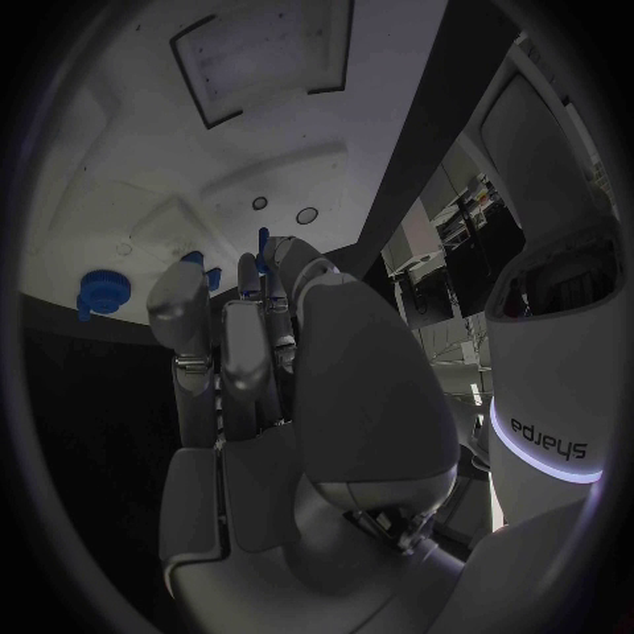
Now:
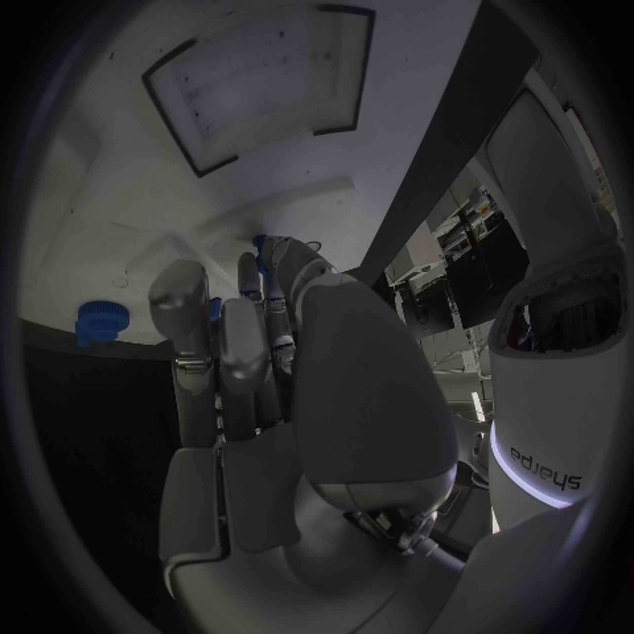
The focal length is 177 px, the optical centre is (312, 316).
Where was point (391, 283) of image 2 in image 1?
[390, 272]
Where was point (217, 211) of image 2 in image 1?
[220, 173]
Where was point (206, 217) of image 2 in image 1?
[210, 178]
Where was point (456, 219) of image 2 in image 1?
[455, 208]
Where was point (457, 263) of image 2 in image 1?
[456, 252]
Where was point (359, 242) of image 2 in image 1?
[356, 214]
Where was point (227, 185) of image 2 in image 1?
[231, 146]
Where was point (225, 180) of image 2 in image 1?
[228, 141]
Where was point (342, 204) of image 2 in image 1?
[337, 168]
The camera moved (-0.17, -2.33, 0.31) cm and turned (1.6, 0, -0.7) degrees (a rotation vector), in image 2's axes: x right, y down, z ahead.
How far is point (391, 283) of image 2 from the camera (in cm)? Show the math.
Match in image 1: (390, 272)
Lens distortion: small
With the camera's turn undone = (390, 272) rotated by (-1.6, 0, 0.7) degrees = (390, 278)
Shift in y = 278 - 283 = -5 px, too small to triangulate
Estimated depth ≈ 120.8 cm
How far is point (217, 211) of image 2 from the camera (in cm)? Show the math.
Match in image 1: (220, 173)
Lens distortion: too large to triangulate
Estimated depth ≈ 9.4 cm
